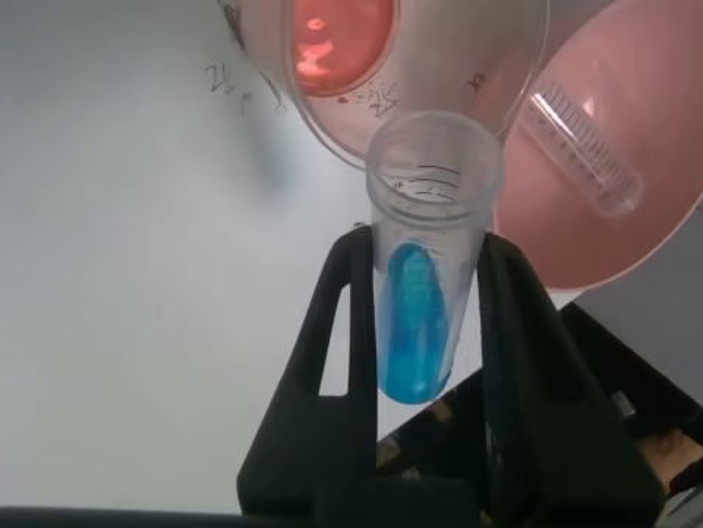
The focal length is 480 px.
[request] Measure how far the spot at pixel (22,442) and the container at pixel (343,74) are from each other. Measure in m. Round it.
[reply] 0.26
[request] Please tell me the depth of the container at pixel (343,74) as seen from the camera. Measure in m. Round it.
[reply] 0.23
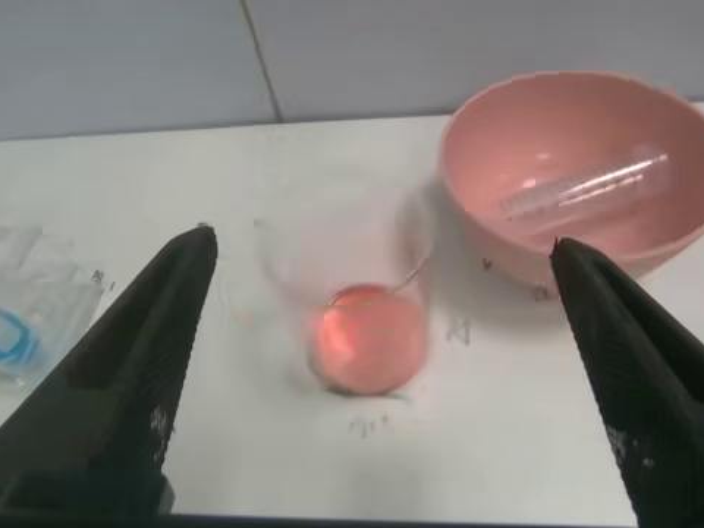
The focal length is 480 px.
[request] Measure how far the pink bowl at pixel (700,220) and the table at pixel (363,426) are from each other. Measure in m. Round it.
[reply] 0.20
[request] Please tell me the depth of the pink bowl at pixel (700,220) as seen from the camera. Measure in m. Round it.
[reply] 0.24
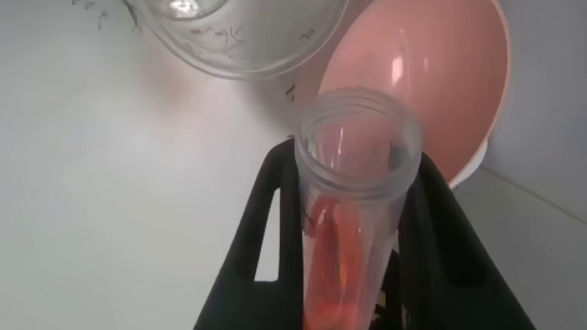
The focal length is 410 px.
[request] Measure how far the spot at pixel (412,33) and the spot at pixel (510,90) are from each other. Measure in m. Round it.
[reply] 0.14
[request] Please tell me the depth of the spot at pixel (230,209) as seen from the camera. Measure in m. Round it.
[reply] 0.30
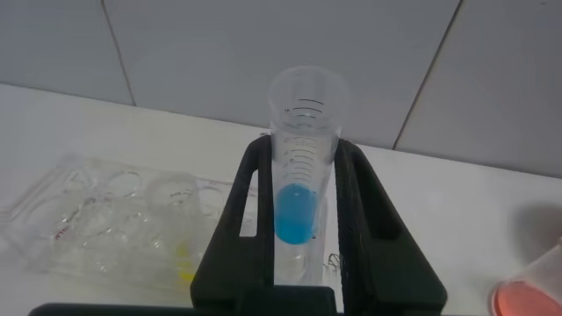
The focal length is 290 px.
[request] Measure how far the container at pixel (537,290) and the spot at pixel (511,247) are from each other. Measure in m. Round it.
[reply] 0.05
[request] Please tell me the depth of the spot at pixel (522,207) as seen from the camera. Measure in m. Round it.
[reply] 0.35
